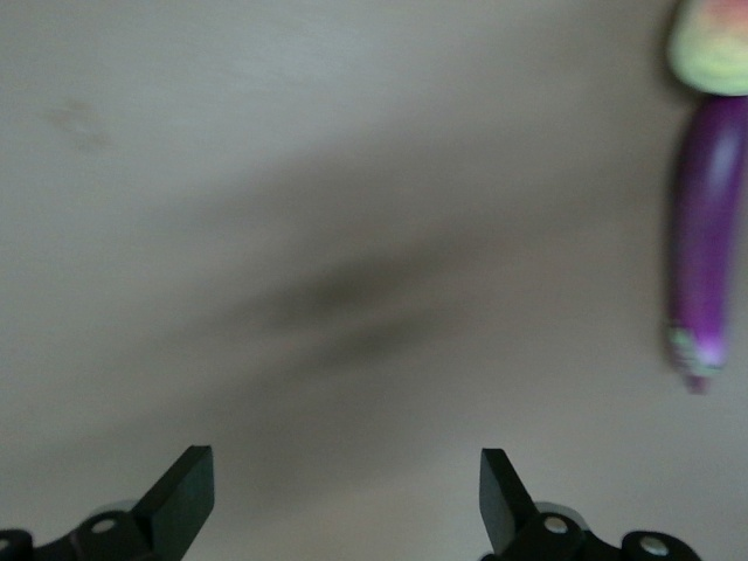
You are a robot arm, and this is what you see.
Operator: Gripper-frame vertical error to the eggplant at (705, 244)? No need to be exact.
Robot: 77 mm up
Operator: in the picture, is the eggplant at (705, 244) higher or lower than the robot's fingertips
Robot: higher
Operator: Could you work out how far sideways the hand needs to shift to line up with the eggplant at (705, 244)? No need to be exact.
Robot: 244 mm to the right
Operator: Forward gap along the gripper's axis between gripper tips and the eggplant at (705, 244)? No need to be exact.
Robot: 164 mm
